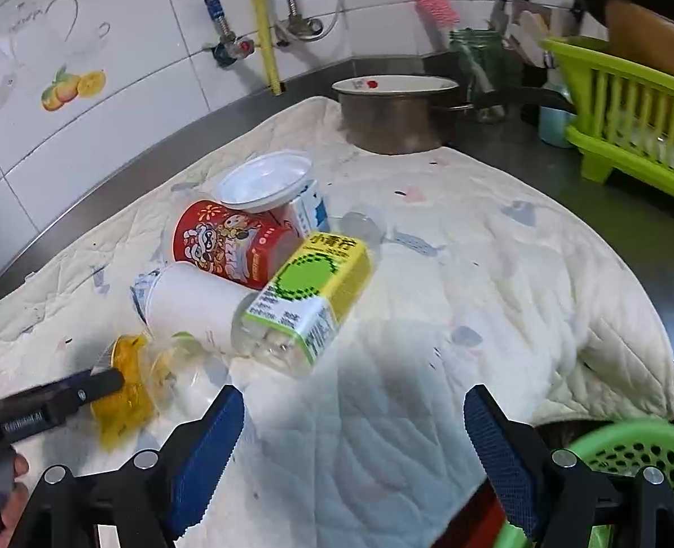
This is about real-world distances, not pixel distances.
point (243, 290) to point (397, 437) dist: 15.1 cm.
depth of point (471, 123): 53.3 cm.
viewer distance to point (243, 290): 25.4 cm.
Euclidean distance point (467, 30) to point (181, 225): 53.7 cm.
camera depth of point (177, 224): 30.1 cm.
depth of point (467, 30): 45.2 cm.
depth at point (397, 437): 19.5 cm.
